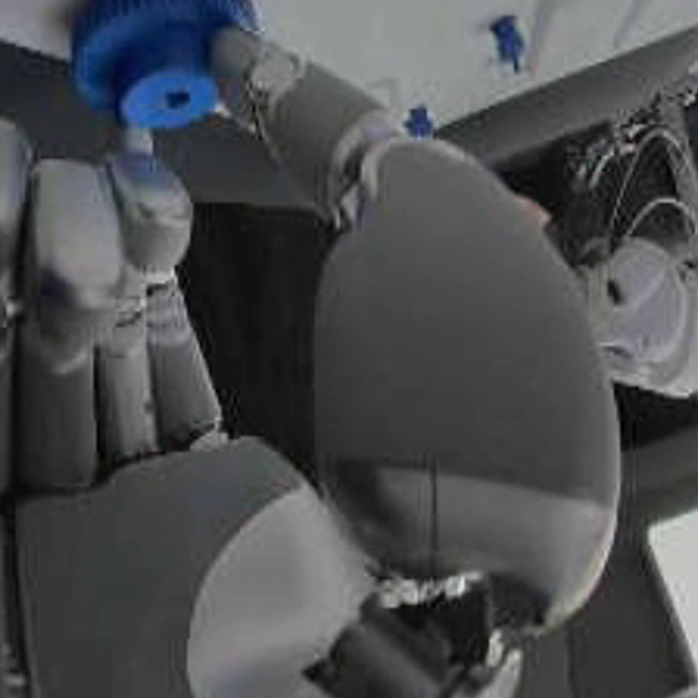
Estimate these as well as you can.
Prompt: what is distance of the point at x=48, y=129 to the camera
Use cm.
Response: ~14.2 cm

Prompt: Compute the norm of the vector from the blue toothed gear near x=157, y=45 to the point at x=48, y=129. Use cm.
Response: ~9.7 cm

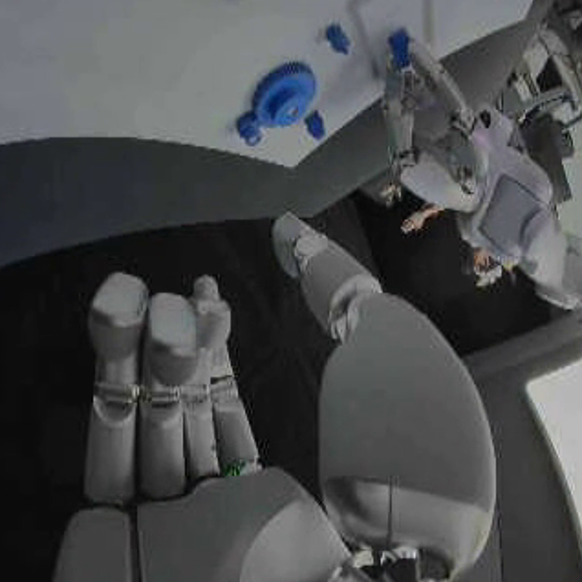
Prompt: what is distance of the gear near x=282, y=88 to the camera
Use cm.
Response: ~18.2 cm

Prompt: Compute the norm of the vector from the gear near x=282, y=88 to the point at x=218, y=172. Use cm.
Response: ~13.7 cm

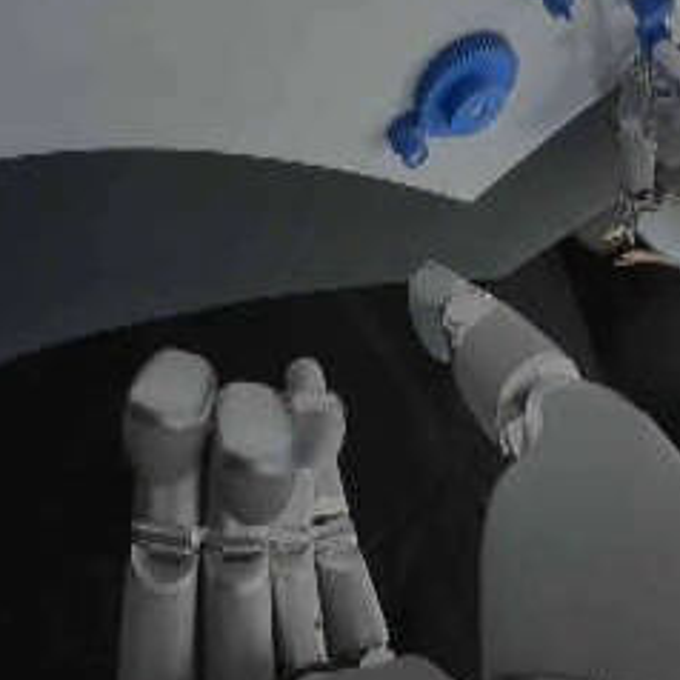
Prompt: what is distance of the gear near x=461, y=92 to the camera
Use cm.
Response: ~18.1 cm

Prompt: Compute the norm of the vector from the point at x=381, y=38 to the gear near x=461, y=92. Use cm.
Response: ~4.9 cm

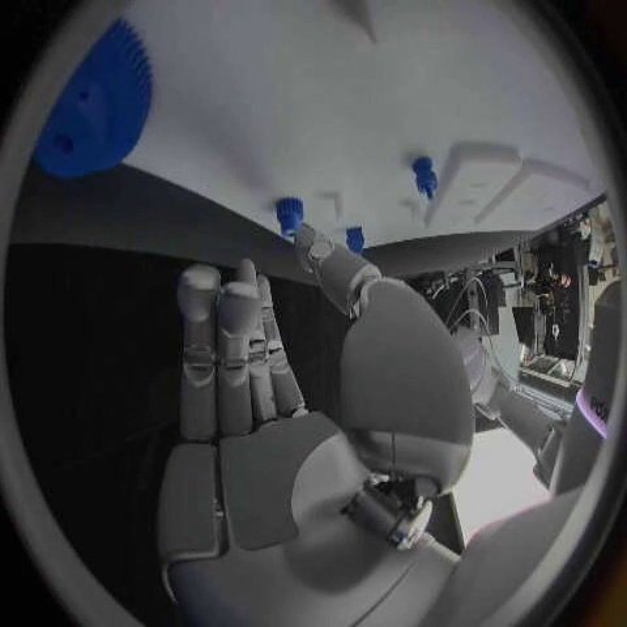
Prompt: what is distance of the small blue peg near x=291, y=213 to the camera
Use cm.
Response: ~12.0 cm

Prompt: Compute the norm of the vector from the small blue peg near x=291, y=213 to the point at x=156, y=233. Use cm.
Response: ~14.2 cm

